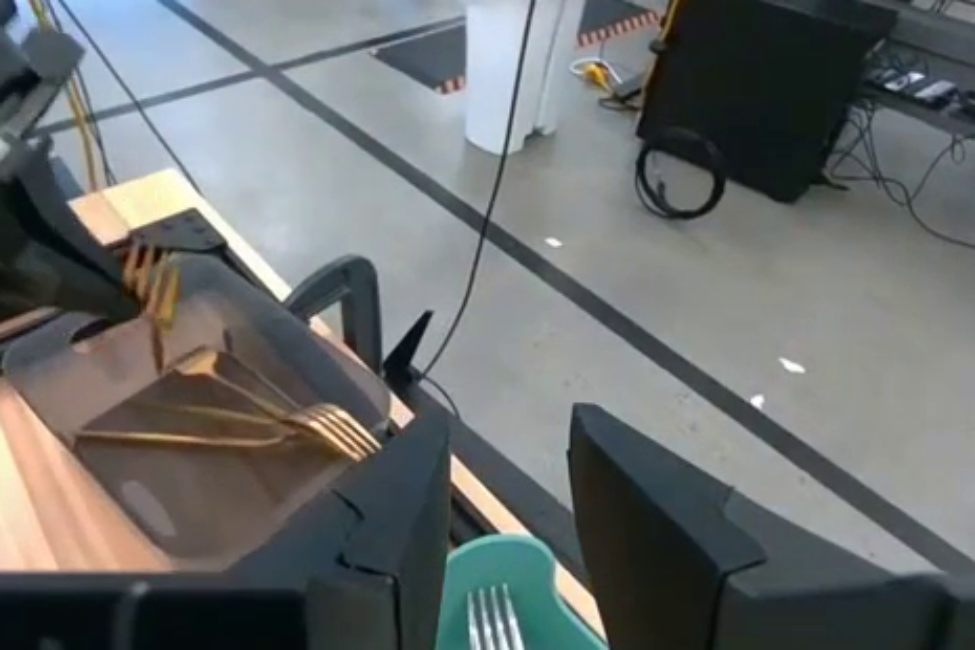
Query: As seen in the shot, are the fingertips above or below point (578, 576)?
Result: Above.
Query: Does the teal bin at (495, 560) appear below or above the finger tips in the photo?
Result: Below.
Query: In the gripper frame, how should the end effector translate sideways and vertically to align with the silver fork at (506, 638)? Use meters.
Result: Right: 0.02 m, down: 0.21 m.
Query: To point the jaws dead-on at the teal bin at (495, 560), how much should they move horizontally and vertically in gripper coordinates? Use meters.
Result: Right: 0.01 m, down: 0.16 m.
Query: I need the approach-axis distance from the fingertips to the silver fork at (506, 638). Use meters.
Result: Roughly 0.16 m.
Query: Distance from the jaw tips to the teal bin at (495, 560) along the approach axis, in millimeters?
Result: Roughly 162 mm.
